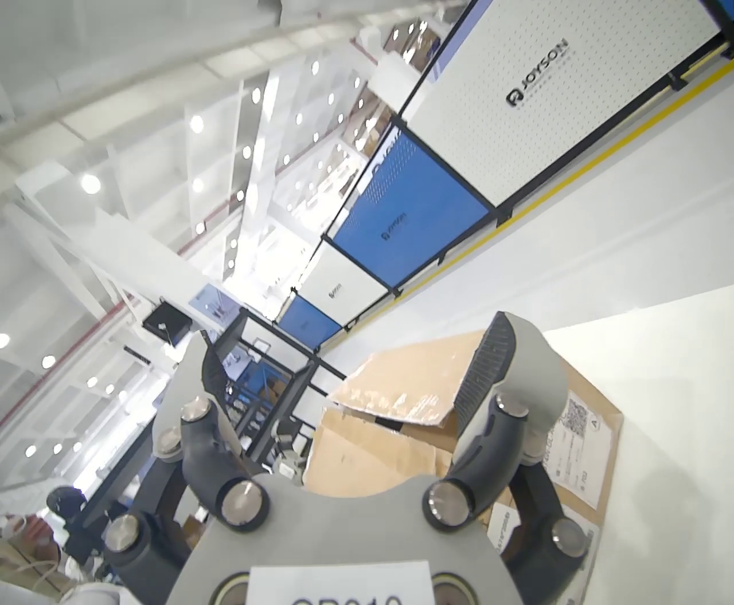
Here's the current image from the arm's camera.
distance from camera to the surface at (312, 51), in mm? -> The camera is 4985 millimeters from the surface at (312, 51).
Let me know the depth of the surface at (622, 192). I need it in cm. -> 127.7 centimeters or so.
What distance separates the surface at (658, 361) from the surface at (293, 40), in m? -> I'd say 6.871 meters.
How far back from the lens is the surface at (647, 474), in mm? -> Approximately 213 millimeters.
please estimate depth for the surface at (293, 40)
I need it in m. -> Maybe 4.790 meters.
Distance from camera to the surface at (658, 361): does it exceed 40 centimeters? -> no
